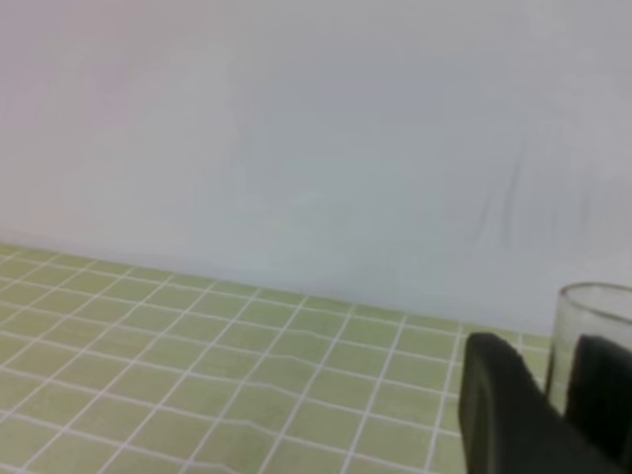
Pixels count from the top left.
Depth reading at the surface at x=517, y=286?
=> Its depth is about 51.5 centimetres.
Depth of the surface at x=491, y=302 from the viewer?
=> Its depth is about 52.8 centimetres.
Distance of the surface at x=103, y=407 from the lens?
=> 42.8 centimetres from the camera.
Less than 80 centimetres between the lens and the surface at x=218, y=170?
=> yes
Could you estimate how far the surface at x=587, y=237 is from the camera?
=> I'd estimate 47.9 centimetres.
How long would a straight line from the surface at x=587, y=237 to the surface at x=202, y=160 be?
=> It's about 33.7 centimetres.
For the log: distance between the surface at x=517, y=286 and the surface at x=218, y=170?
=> Around 28.6 centimetres.
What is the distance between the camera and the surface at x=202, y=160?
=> Roughly 56.6 centimetres from the viewpoint.
